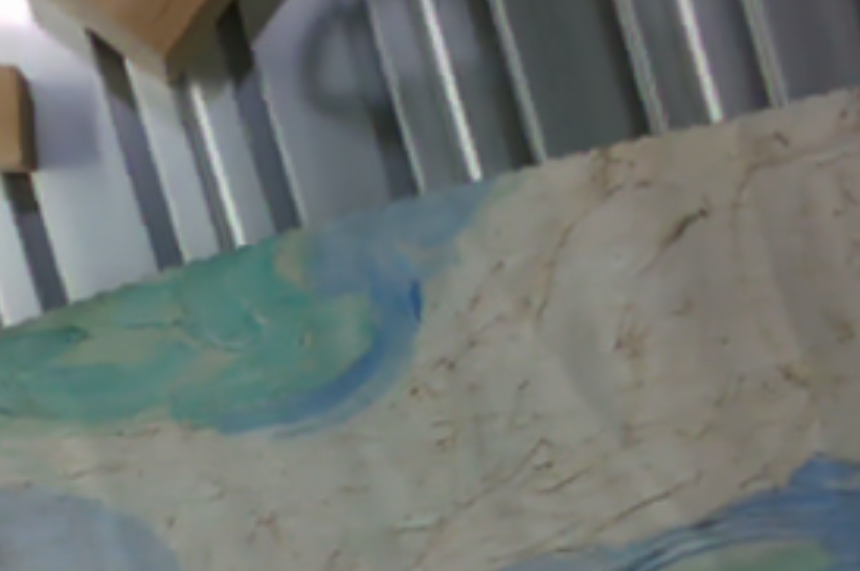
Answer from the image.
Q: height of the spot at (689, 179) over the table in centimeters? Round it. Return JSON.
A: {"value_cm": 0}
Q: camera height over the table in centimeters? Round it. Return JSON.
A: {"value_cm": 46}
